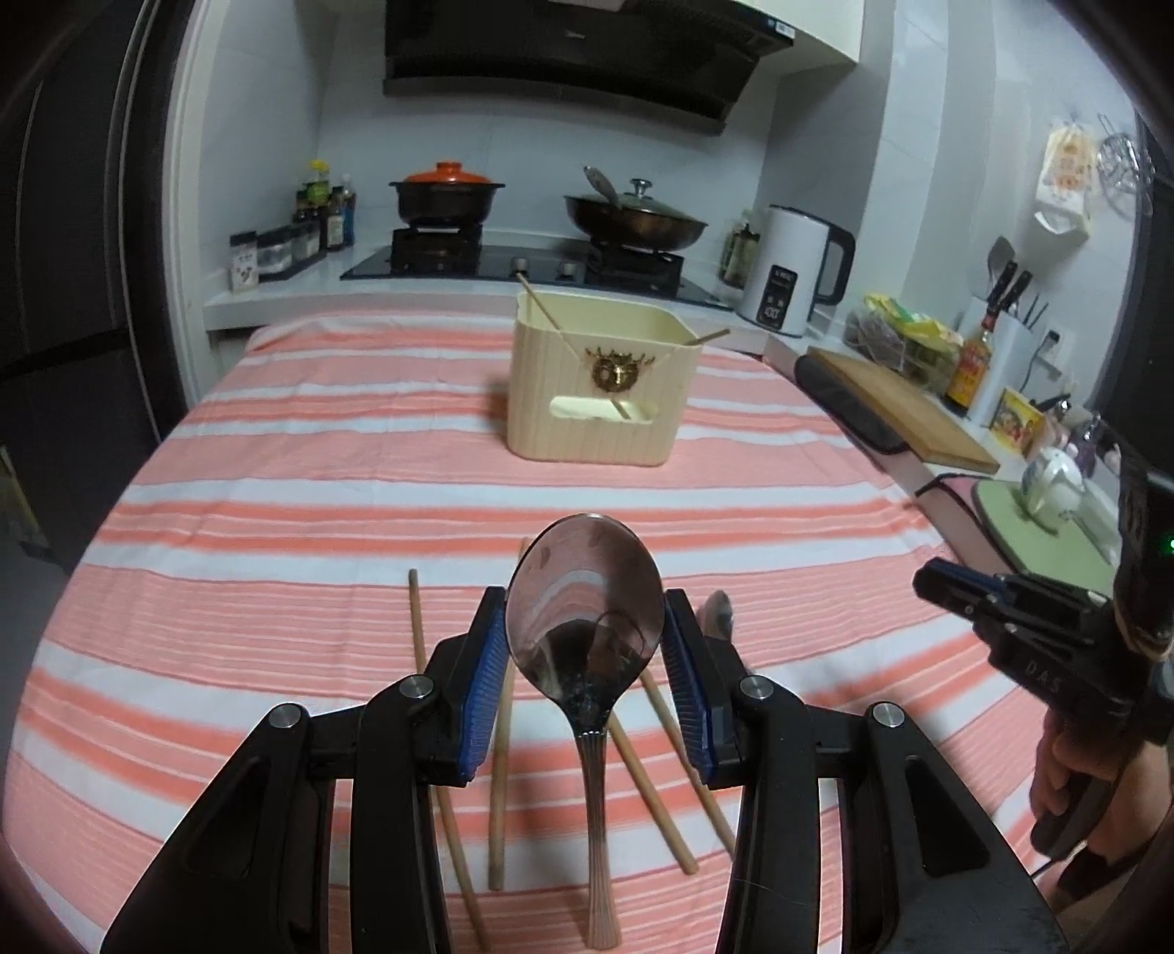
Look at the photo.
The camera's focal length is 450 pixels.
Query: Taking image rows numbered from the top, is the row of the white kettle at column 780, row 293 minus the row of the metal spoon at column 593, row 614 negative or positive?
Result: negative
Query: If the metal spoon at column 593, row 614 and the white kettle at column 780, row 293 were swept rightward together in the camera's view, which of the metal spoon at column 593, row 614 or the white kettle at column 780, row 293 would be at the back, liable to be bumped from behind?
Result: the metal spoon
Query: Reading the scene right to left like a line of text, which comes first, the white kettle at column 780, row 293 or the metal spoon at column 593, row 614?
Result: the white kettle
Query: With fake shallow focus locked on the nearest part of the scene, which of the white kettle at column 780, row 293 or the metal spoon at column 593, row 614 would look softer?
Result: the white kettle
